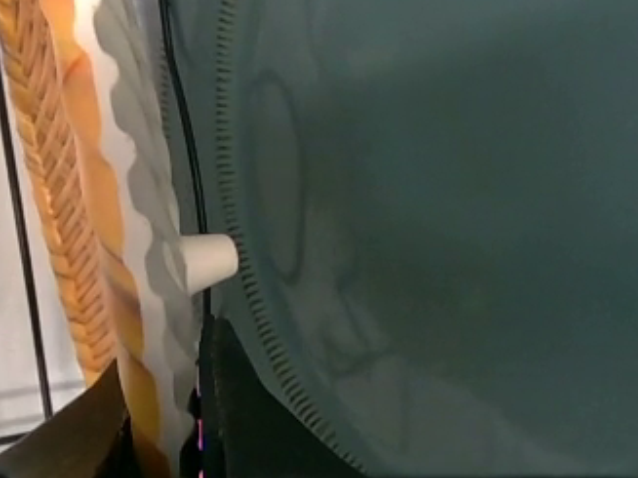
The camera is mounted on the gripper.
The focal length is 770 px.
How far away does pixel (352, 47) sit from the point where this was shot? It's about 16.9 cm away.
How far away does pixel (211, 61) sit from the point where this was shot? It's about 21.4 cm away.
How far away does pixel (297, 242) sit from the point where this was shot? It's about 19.5 cm away.
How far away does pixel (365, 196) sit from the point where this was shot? It's about 17.4 cm away.
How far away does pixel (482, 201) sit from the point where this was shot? It's about 15.0 cm away.
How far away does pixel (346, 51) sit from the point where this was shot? It's about 17.0 cm away.
